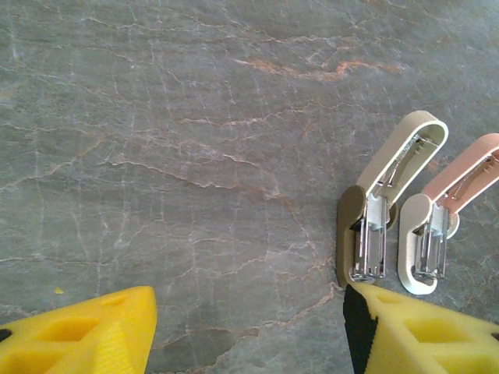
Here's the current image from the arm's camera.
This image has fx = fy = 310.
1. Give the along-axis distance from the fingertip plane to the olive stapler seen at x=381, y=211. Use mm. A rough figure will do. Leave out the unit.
99
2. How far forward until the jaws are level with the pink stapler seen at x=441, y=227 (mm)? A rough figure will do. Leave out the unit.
109
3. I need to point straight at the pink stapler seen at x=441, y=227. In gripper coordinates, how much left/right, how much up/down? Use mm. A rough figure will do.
right: 131 / down: 43
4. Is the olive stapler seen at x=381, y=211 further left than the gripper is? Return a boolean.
False
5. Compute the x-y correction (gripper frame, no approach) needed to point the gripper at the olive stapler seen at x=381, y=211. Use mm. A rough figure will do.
right: 83 / down: 25
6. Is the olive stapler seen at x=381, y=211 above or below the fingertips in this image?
Above
